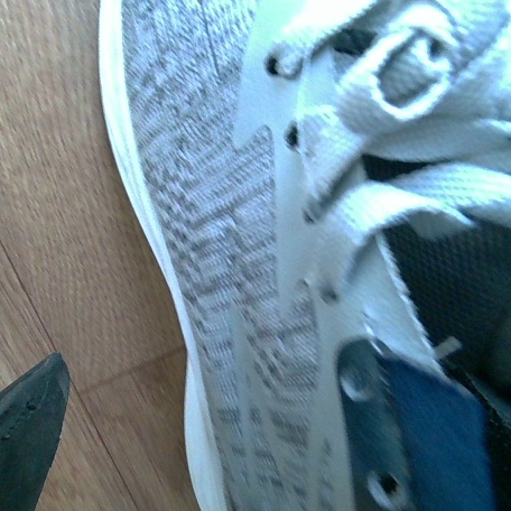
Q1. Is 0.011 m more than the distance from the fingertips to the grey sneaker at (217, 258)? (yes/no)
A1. no

